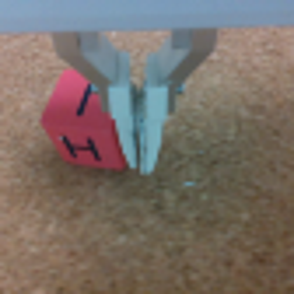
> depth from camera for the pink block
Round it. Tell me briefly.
Roughly 16 centimetres.
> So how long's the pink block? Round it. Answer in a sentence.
I'd put the pink block at 4 centimetres.
